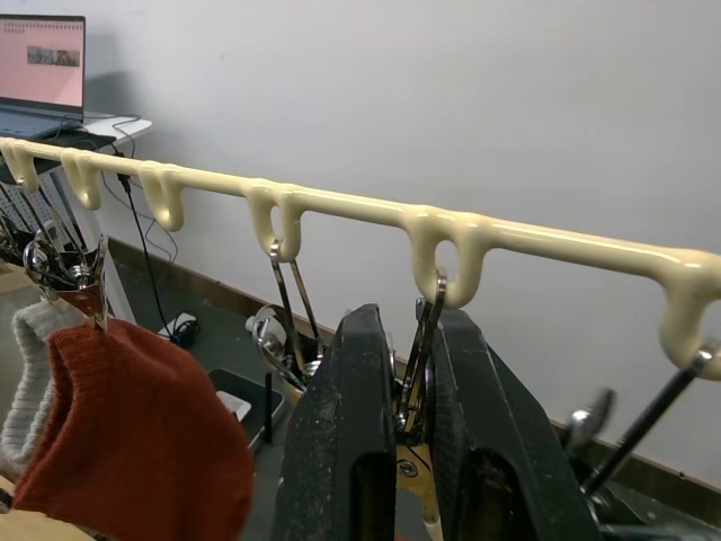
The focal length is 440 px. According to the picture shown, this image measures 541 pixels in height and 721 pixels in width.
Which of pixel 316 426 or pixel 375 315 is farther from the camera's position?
pixel 375 315

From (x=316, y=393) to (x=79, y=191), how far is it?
0.116 meters

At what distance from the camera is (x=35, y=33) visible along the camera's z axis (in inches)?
39.96

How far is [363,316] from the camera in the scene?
8.5cm

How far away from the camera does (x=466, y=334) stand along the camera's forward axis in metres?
0.080

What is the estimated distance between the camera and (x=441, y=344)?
0.079m

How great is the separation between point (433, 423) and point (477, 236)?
1.34 inches

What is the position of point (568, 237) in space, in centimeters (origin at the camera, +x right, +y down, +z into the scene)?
(3.4, -0.5, 7.1)

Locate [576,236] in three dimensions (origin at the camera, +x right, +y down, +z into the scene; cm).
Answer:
(3.6, -0.5, 7.3)

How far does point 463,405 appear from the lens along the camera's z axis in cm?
6.5

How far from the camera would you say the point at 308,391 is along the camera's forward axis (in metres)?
0.069

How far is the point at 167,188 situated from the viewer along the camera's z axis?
0.112 m

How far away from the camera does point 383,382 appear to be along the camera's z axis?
2.70 inches

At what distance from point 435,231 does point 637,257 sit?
0.033 meters

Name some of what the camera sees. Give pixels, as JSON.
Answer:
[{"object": "metal clip", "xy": [418, 349]}]
